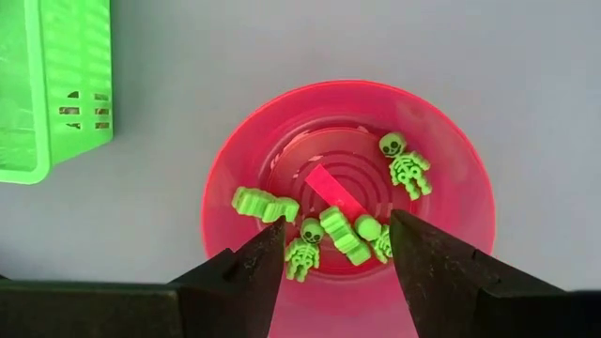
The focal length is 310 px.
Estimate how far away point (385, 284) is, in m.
0.165
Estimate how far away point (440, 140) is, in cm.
12.6
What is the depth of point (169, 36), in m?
0.159
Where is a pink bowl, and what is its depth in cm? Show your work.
Pixel: (235, 161)
Opposite edges: (202, 209), (494, 209)
Size in pixels = 494 − 202 = 292 px
True size ≈ 11.6 cm
Distance = focal length × true size / size in pixels = 310 × 11.6 / 292 = 12.3 cm
